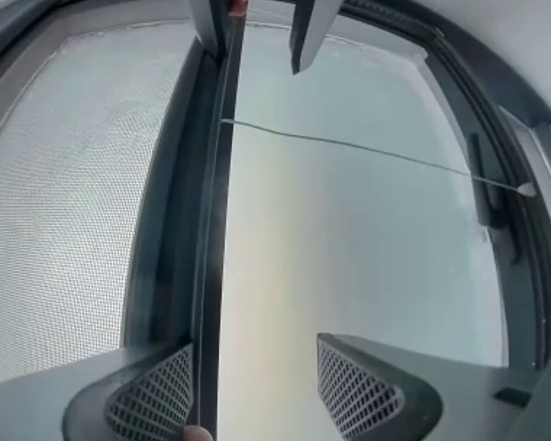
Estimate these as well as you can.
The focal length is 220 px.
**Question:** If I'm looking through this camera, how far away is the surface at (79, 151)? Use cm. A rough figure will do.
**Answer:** around 18 cm

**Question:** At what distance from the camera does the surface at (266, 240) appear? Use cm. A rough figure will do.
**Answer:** around 19 cm

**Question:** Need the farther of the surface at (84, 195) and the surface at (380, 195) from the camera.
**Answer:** the surface at (380, 195)

